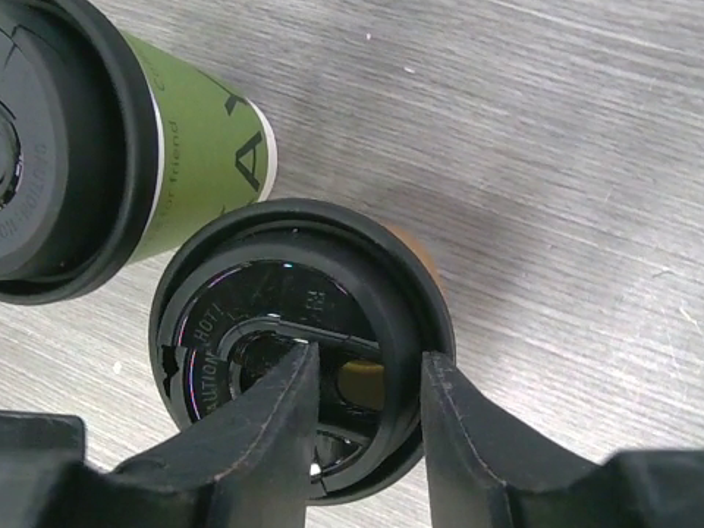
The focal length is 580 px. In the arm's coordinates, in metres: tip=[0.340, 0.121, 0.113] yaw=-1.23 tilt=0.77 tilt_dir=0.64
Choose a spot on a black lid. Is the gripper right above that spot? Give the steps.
Black lid: pixel (276, 275)
Where the gripper would land: (366, 364)
Gap right in the image ~ -0.022 m
Gap up in the image ~ 0.023 m
Image right, in the arm's axes = (cos(yaw), sin(yaw)) = (cos(-1.23), sin(-1.23)) = (0.334, -0.942)
Image up, in the arm's axes = (-sin(yaw), cos(yaw)) = (0.942, 0.334)
Move = gap right * image right + gap up * image up = -0.022 * (0.334, -0.942) + 0.023 * (0.942, 0.334) = (0.014, 0.028) m
New position = tip + move = (0.340, 0.121) + (0.014, 0.028) = (0.354, 0.149) m
Length of the move = sqrt(0.014**2 + 0.028**2) = 0.031 m
Lined up (within 0.02 m)? 0.031 >= 0.02, so no
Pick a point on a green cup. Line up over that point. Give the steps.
Green cup: pixel (74, 150)
Where the gripper would land: (366, 364)
Gap right in the image ~ -0.068 m
Gap up in the image ~ 0.054 m
Image right, in the arm's axes = (cos(yaw), sin(yaw)) = (cos(-1.23), sin(-1.23)) = (0.334, -0.942)
Image up, in the arm's axes = (-sin(yaw), cos(yaw)) = (0.942, 0.334)
Move = gap right * image right + gap up * image up = -0.068 * (0.334, -0.942) + 0.054 * (0.942, 0.334) = (0.028, 0.082) m
New position = tip + move = (0.340, 0.121) + (0.028, 0.082) = (0.368, 0.203) m
Length of the move = sqrt(0.028**2 + 0.082**2) = 0.087 m
Lined up before moving (within 0.02 m)? 0.087 >= 0.02, so no
